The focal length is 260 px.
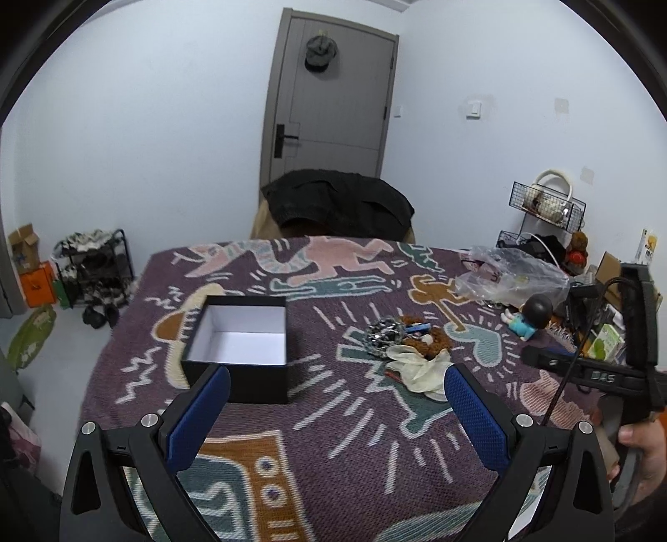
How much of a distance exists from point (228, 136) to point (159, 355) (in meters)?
1.586

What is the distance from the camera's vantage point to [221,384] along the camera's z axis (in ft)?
0.323

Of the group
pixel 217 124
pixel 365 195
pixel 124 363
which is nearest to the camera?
pixel 124 363

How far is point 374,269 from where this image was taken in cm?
55.4

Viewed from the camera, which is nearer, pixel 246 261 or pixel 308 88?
pixel 246 261

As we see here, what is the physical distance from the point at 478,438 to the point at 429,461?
17.2 cm

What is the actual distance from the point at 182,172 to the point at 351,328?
1637mm

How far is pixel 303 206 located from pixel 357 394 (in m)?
0.578

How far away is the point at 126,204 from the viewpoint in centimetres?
125.9

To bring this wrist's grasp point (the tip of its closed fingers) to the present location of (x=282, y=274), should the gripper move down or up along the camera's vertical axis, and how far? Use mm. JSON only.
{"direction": "up", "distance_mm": 64}

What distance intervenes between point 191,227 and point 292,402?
1709mm

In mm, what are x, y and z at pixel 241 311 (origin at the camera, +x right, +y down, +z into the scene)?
(-120, 27, 313)

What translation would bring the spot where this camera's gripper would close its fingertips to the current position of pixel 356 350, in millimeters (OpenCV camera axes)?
(28, 46, 202)

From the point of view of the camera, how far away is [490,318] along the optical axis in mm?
437

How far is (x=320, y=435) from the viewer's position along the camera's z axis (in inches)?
8.70

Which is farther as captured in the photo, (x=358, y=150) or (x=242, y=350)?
(x=358, y=150)

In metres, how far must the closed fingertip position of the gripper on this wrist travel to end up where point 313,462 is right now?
0.137

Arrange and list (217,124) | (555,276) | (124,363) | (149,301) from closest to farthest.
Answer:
(124,363), (149,301), (555,276), (217,124)

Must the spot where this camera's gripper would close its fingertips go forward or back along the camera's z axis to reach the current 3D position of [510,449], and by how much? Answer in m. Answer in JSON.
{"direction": "back", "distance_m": 0.076}

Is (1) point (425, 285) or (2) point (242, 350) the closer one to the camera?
(2) point (242, 350)

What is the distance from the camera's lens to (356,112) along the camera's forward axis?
1.509m

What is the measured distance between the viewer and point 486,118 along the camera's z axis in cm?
85.1

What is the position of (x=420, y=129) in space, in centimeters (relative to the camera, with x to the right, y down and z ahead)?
(52.7, -99.6, 130.0)

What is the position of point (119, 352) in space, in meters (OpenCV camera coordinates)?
(-0.282, 0.082, 0.238)

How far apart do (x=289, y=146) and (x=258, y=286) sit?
4.721ft

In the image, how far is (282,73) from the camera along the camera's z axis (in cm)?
119.4

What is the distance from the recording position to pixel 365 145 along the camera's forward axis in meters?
1.673
